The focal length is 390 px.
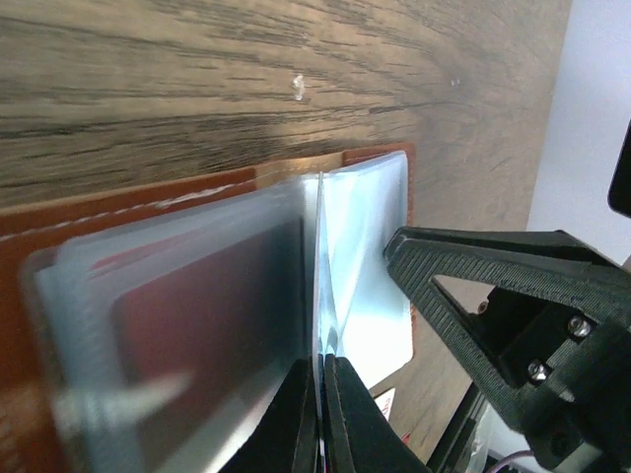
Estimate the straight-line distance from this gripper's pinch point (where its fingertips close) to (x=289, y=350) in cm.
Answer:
1.9

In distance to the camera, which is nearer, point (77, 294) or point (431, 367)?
point (77, 294)

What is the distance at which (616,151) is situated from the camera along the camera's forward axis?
1.542 ft

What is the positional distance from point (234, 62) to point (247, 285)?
51 millimetres

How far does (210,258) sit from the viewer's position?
84 mm

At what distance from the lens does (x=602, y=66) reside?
0.45m

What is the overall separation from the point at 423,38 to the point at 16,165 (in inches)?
5.92

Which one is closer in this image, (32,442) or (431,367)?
(32,442)

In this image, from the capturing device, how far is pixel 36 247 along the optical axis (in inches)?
2.40

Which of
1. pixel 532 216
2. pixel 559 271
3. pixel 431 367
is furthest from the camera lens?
pixel 532 216

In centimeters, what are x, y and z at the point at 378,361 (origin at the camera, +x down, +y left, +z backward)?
(5.0, -2.4, -15.9)

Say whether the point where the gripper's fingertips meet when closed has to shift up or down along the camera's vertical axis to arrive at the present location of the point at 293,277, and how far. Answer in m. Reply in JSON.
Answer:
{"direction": "up", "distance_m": 0.024}

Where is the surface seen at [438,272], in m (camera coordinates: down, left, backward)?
(0.012, -0.042, -0.136)

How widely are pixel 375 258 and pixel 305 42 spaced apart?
7.4 cm

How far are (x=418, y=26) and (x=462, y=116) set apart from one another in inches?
3.04

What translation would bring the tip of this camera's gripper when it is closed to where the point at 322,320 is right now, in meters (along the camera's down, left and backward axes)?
(-0.010, 0.000, -0.024)

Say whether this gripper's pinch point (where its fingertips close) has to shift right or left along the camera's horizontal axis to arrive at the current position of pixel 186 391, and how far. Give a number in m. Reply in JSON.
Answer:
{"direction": "left", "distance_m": 0.030}

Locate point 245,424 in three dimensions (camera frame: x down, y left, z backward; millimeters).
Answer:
(49, 20, -103)

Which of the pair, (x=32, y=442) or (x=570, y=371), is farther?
(x=570, y=371)

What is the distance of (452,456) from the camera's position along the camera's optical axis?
0.40 m

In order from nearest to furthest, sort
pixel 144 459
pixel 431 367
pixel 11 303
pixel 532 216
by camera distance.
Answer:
pixel 11 303, pixel 144 459, pixel 431 367, pixel 532 216

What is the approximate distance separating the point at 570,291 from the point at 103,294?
130 millimetres

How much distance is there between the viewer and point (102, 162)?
0.223 ft

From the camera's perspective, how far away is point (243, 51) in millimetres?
87

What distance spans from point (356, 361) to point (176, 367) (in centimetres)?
8.0

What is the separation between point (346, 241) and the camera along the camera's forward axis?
12.4 centimetres

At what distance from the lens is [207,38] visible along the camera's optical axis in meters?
0.08
